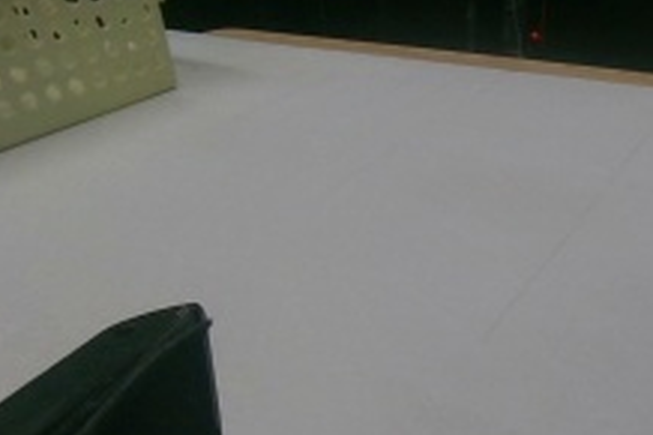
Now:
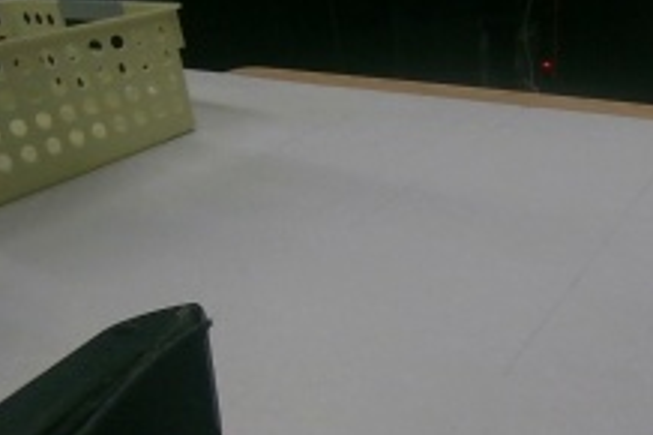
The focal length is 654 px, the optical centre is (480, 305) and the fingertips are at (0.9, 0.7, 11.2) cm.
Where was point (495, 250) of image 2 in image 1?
[476, 216]
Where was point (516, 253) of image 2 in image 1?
[497, 219]
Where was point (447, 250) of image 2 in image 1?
[427, 215]
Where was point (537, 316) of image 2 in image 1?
[517, 284]
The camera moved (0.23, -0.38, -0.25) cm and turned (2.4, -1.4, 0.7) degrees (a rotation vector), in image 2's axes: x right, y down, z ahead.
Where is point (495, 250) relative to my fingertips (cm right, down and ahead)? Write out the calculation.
In image 1: (476, 216)
Lens distortion: small
With the camera's turn undone = (476, 216) rotated by (-2.4, 1.4, -0.7) degrees = (491, 244)
Parallax in y = 244 - 250 = -6 px, too small to triangulate
Estimated depth ≈ 29.8 cm
Right of the camera = (x - centre x) × depth / focal length = (495 - 480) × 29.8 / 654 = 0.7 cm
Down from the camera = (y - centre y) × depth / focal length = (250 - 305) × 29.8 / 654 = -2.5 cm
From the fingertips = (right, down, depth) - fingertips = (0.7, -2.5, 29.8) - (0.9, 0.7, 11.2) = (-0.2, -3.2, 18.6) cm
Would closing now pinch that exact spot? no
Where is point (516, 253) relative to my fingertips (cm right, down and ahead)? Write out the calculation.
In image 1: (497, 219)
Lens distortion: small
With the camera's turn undone = (497, 219) rotated by (-2.4, 1.4, -0.7) degrees = (512, 246)
Parallax in y = 246 - 253 = -7 px, too small to triangulate
Estimated depth ≈ 29.4 cm
Right of the camera = (x - centre x) × depth / focal length = (516 - 480) × 29.4 / 654 = 1.6 cm
Down from the camera = (y - centre y) × depth / focal length = (253 - 305) × 29.4 / 654 = -2.3 cm
From the fingertips = (right, down, depth) - fingertips = (1.6, -2.3, 29.4) - (0.9, 0.7, 11.2) = (0.7, -3.0, 18.2) cm
Would closing now pinch that exact spot? no
